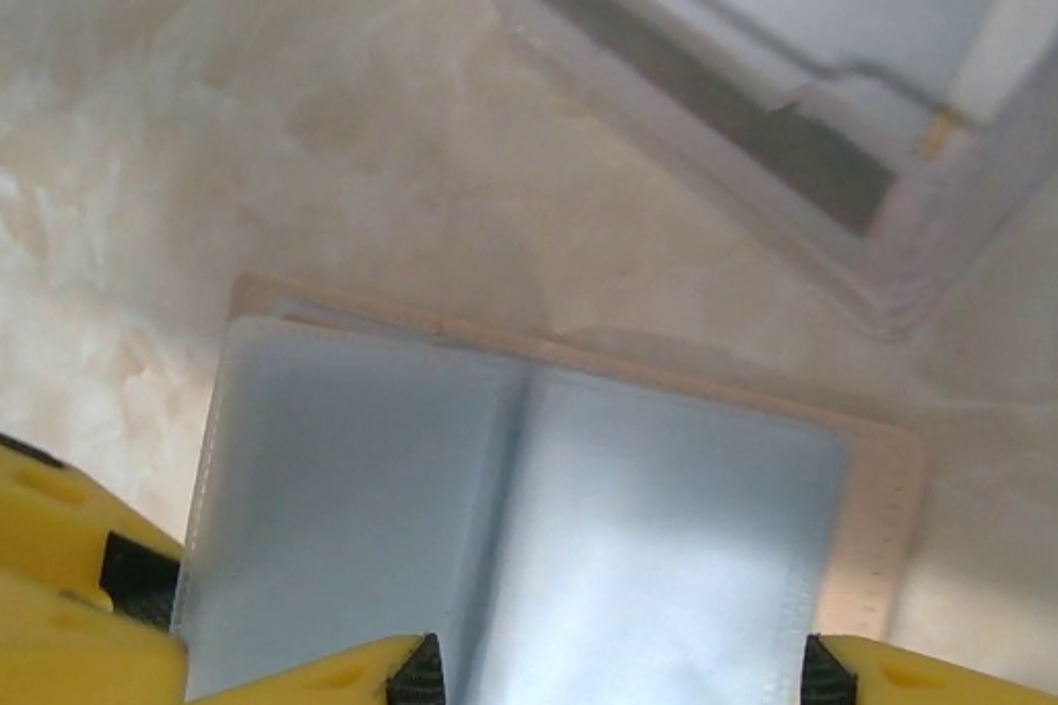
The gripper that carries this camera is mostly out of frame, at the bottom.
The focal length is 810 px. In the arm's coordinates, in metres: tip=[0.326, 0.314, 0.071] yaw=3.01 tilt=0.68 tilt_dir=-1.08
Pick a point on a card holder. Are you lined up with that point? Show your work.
Card holder: at (784, 52)
Spot straight below the gripper: (749, 595)
Error right in the picture ≈ 0.013 m
Error up in the picture ≈ 0.084 m
Picture right, in the arm's axes = (cos(yaw), sin(yaw)) = (cos(3.01), sin(3.01)) = (-0.991, 0.131)
Picture up, in the arm's axes = (-sin(yaw), cos(yaw)) = (-0.131, -0.991)
Move = error right · picture right + error up · picture up = 0.013 · (-0.991, 0.131) + 0.084 · (-0.131, -0.991) = (-0.024, -0.082) m
Target = tip + move = (0.326, 0.314) + (-0.024, -0.082) = (0.302, 0.232) m
Length of the move = √((-0.024)² + (-0.082)²) = 0.085 m
Lined up (within 0.02 m)? 0.085 ≥ 0.02, so no
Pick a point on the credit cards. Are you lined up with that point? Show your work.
Credit cards: at (539, 569)
Spot straight below the gripper: (749, 595)
Error right in the picture ≈ -0.042 m
Error up in the picture ≈ 0.002 m
Picture right, in the arm's axes = (cos(yaw), sin(yaw)) = (cos(3.01), sin(3.01)) = (-0.991, 0.131)
Picture up, in the arm's axes = (-sin(yaw), cos(yaw)) = (-0.131, -0.991)
Move = error right · picture right + error up · picture up = -0.042 · (-0.991, 0.131) + 0.002 · (-0.131, -0.991) = (0.041, -0.007) m
Target = tip + move = (0.326, 0.314) + (0.041, -0.007) = (0.367, 0.307) m
Length of the move = √(0.041² + (-0.007)²) = 0.042 m
Lined up (within 0.02 m)? 0.042 ≥ 0.02, so no
